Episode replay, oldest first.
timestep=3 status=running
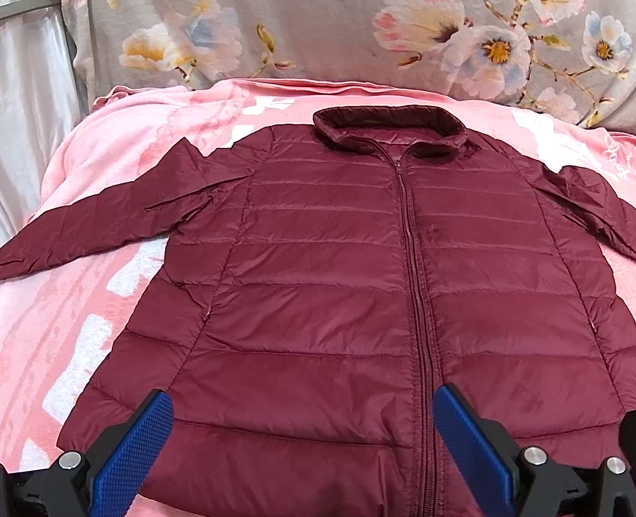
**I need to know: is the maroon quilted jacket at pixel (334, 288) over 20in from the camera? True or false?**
False.

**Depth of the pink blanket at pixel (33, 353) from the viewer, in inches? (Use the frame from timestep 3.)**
9.7

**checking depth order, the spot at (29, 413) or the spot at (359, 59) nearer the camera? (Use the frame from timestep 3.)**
spot at (29, 413)

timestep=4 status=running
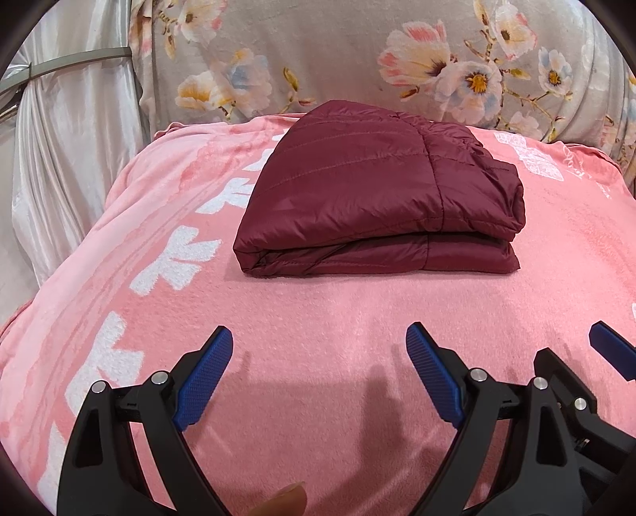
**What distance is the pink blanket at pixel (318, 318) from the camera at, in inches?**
6.6

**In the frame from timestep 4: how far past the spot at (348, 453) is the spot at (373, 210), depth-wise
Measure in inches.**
2.5

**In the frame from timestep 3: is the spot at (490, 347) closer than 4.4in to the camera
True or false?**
False.

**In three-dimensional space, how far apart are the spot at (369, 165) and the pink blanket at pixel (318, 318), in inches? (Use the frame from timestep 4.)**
4.7

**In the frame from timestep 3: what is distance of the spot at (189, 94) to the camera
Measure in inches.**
24.8

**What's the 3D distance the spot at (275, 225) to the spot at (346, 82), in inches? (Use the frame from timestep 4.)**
20.0

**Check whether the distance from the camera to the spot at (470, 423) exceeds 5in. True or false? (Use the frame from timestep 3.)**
False.

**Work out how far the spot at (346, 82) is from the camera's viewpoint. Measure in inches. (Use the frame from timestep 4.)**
18.7

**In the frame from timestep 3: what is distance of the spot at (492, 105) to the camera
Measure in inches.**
24.3

